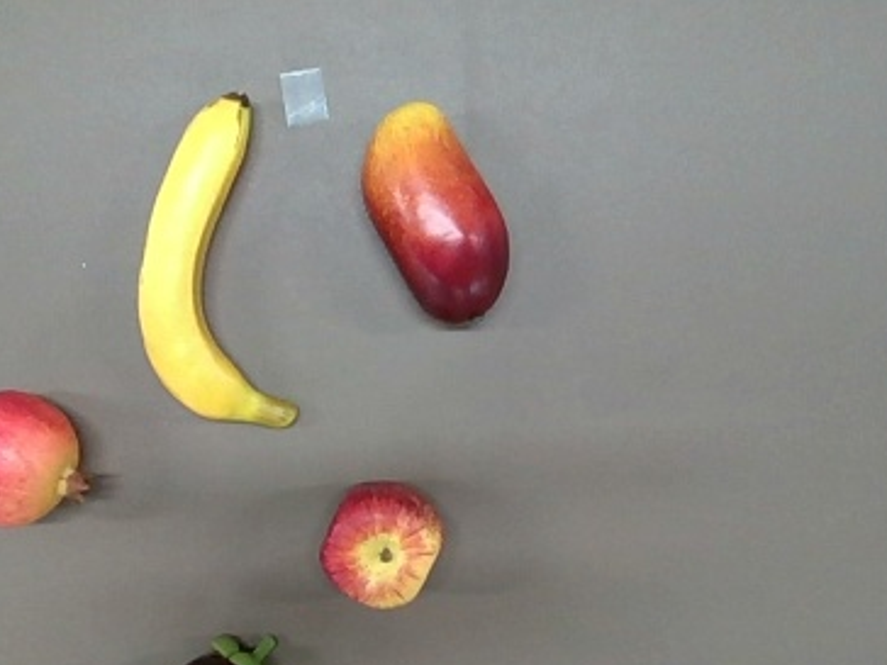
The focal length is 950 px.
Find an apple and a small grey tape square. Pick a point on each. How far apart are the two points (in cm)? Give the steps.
Apple: at (383, 532), depth ≈ 51.5 cm
Small grey tape square: at (303, 93), depth ≈ 54.0 cm
Gap across the image ≈ 25.1 cm
Depth gap = 54.0 − 51.5 = 2.5 cm
Straight-line distance = √(gap across the image² + depth gap²) = √(25.1² + 2.5²) = 25.2 cm
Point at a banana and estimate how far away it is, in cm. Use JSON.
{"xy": [183, 351], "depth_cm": 53.3}
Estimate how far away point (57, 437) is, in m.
0.53
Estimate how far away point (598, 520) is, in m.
0.57
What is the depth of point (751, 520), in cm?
56.5
